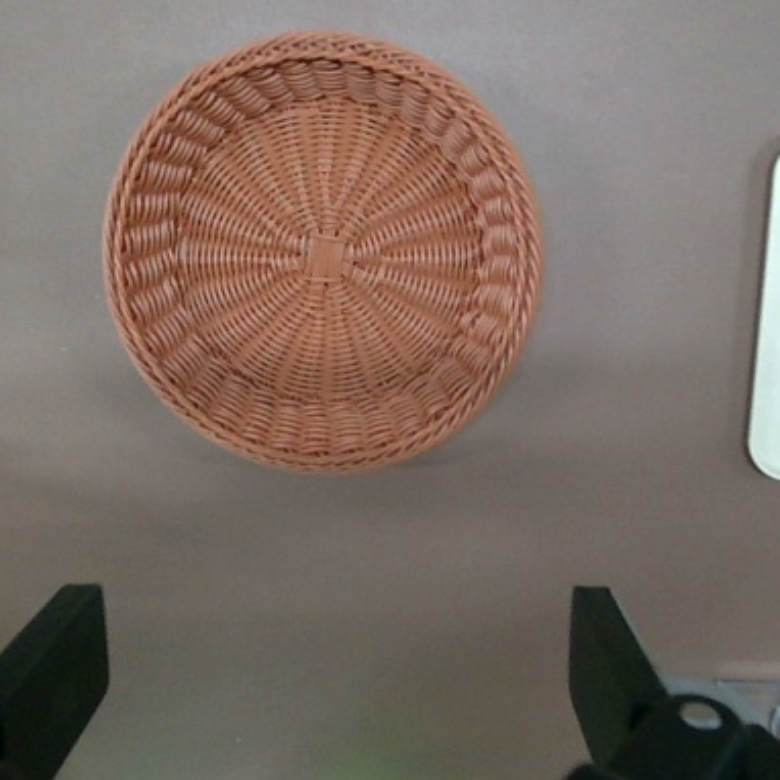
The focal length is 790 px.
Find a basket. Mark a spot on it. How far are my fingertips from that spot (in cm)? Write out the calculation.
Where the fingertips would meet: pixel (344, 599), depth ≈ 16.3 cm
Basket: pixel (323, 227), depth ≈ 56.5 cm
Forward = object depth - fingertip depth = 56.5 - 16.3 = 40.2 cm
Right of the fingertips ≈ -4.5 cm
Down from the fingertips ≈ -13.6 cm
Total distance = √(forward² + right² + down²) = √(40.2² + (-4.5)² + (-13.6)²) = 42.7 cm
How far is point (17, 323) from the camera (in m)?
0.59
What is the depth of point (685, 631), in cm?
64.6
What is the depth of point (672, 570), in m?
0.64
